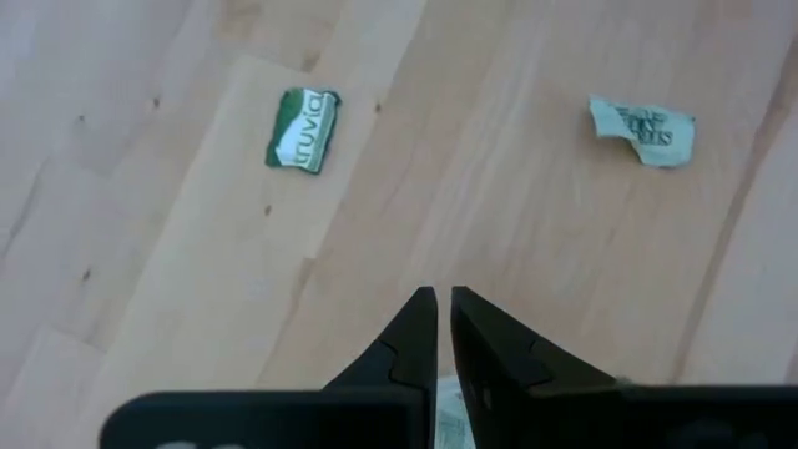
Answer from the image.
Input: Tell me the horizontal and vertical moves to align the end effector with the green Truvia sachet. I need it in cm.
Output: 6.4 centimeters left; 3.2 centimeters up
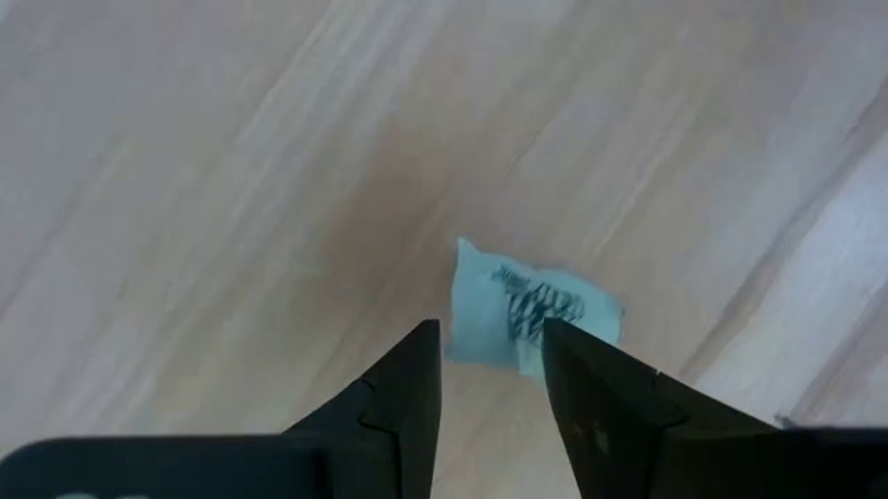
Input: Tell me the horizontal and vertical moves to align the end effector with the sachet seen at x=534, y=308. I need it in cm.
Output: 1.1 centimeters right; 0.5 centimeters up
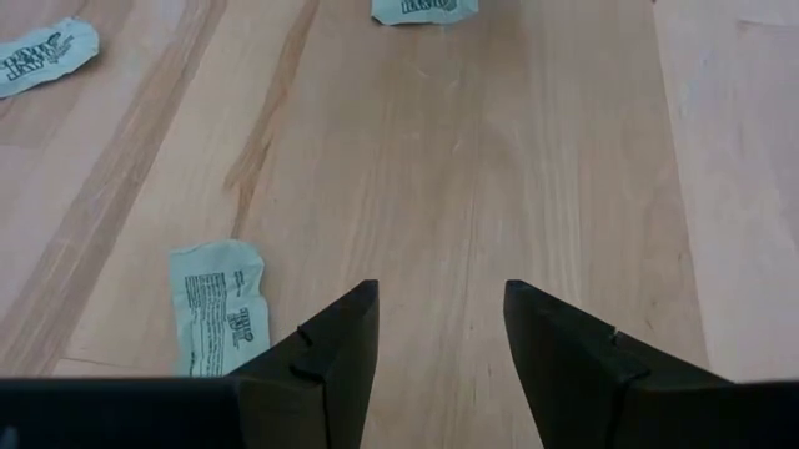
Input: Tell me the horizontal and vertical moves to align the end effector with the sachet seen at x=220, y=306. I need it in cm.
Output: 7.8 centimeters left; 2.4 centimeters down
